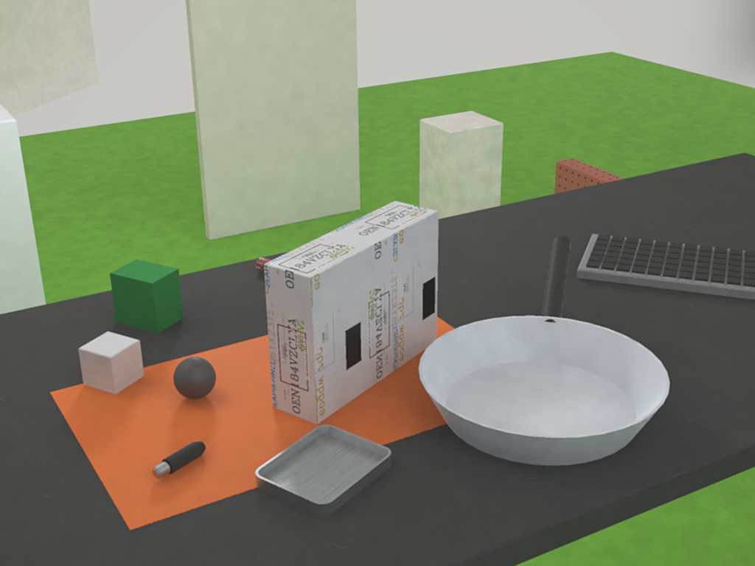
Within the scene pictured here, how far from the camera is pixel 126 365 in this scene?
1.051 meters

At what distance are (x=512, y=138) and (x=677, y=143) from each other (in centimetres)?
81.0

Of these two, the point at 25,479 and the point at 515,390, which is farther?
the point at 515,390

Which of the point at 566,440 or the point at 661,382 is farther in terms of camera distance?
the point at 661,382

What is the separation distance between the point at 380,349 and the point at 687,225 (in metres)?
0.624

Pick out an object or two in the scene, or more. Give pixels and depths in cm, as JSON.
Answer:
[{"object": "pan", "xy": [543, 382], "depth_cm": 105.1}, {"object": "block", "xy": [147, 295], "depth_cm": 115.8}]

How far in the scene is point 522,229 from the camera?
145.8 cm

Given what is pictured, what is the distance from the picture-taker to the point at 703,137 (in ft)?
16.888

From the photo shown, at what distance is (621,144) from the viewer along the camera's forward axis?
5.047m

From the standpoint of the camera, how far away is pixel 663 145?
5.027m

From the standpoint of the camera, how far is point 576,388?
1.038 metres

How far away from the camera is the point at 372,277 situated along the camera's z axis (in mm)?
1007

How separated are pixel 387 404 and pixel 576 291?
1.169 ft

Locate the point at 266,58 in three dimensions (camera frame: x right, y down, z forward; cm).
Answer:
(-41.3, -83.5, 379.0)

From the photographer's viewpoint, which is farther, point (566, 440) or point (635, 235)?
point (635, 235)

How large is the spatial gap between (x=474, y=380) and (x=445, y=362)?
0.120ft

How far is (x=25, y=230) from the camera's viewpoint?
2355mm

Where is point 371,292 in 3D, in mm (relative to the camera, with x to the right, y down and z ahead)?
(-5, 10, 1013)
